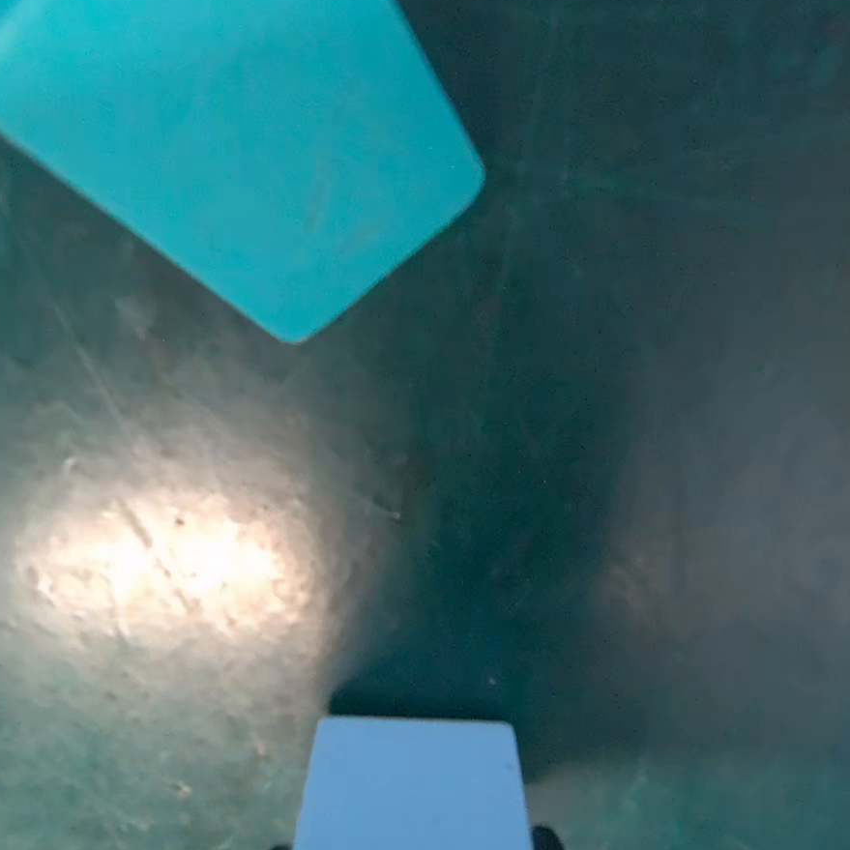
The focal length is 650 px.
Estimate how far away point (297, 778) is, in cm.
11.0
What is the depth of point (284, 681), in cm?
10.2
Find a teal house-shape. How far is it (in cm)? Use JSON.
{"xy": [213, 141], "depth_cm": 5.7}
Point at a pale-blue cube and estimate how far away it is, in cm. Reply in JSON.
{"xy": [409, 824], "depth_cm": 7.9}
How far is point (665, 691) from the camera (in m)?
0.097
